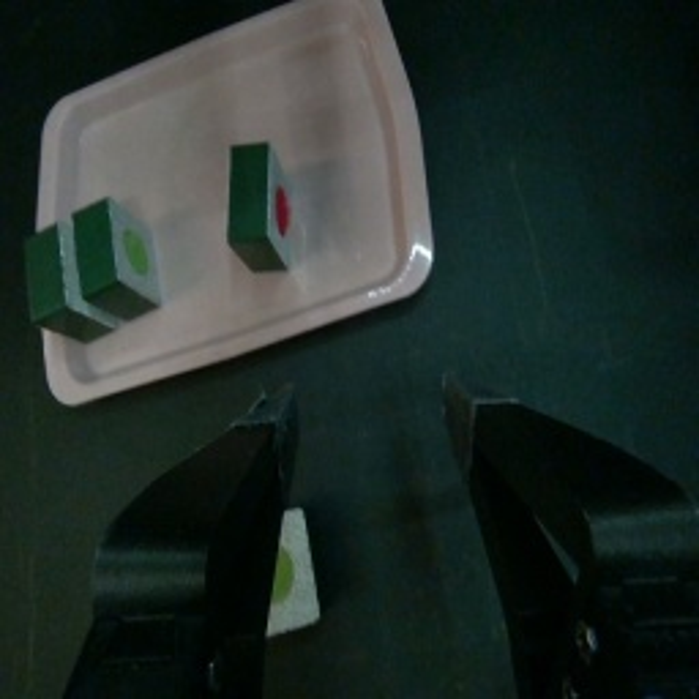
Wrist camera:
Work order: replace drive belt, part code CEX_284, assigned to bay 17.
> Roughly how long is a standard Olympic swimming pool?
An Olympic swimming pool is 50 metres long.
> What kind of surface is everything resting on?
Everything is resting on a dark, greenish-black flat surface.
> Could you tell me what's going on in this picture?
A black two-fingered gripper is held over a dark surface with a pale pinkish tray holding green and white blocks, and another block with a green dot lies partly hidden behind one finger.
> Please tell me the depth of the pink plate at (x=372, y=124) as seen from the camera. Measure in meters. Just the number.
0.253
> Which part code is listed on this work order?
The part code listed is CEX_284.
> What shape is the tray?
It is roughly rectangular with rounded corners.
